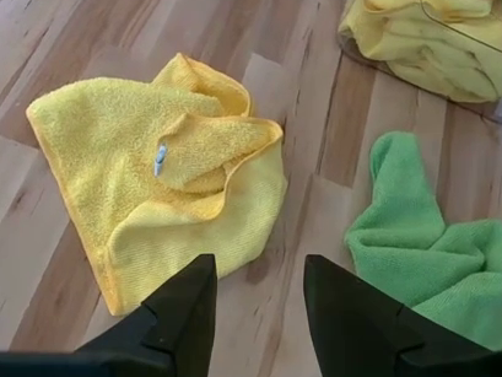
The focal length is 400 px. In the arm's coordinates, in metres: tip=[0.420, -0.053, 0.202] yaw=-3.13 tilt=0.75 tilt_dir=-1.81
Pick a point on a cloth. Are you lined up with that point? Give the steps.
Cloth: at (444, 268)
Where the gripper would land, going straight down: (180, 328)
Gap right in the picture ≈ 0.210 m
Gap up in the picture ≈ 0.048 m
Picture right, in the arm's axes = (cos(yaw), sin(yaw)) = (cos(-3.13), sin(-3.13)) = (-1.000, -0.012)
Picture up, in the arm's axes = (-sin(yaw), cos(yaw)) = (0.012, -1.000)
Move = gap right × picture right + gap up × picture up = 0.210 × (-1.000, -0.012) + 0.048 × (0.012, -1.000) = (-0.209, -0.051) m
New position = tip + move = (0.420, -0.053) + (-0.209, -0.051) = (0.211, -0.104) m
Length of the move = √((-0.209)² + (-0.051)²) = 0.215 m
Lined up (within 0.02 m)? 0.215 ≥ 0.02, so no
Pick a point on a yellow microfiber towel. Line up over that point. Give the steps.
Yellow microfiber towel: at (154, 220)
Where the gripper would land, going straight down: (180, 328)
Gap right in the picture ≈ -0.026 m
Gap up in the picture ≈ 0.076 m
Picture right, in the arm's axes = (cos(yaw), sin(yaw)) = (cos(-3.13), sin(-3.13)) = (-1.000, -0.012)
Picture up, in the arm's axes = (-sin(yaw), cos(yaw)) = (0.012, -1.000)
Move = gap right × picture right + gap up × picture up = -0.026 × (-1.000, -0.012) + 0.076 × (0.012, -1.000) = (0.027, -0.076) m
New position = tip + move = (0.420, -0.053) + (0.027, -0.076) = (0.447, -0.129) m
Length of the move = √(0.027² + (-0.076)²) = 0.081 m
Lined up before the move (within 0.02 m)? 0.081 ≥ 0.02, so no
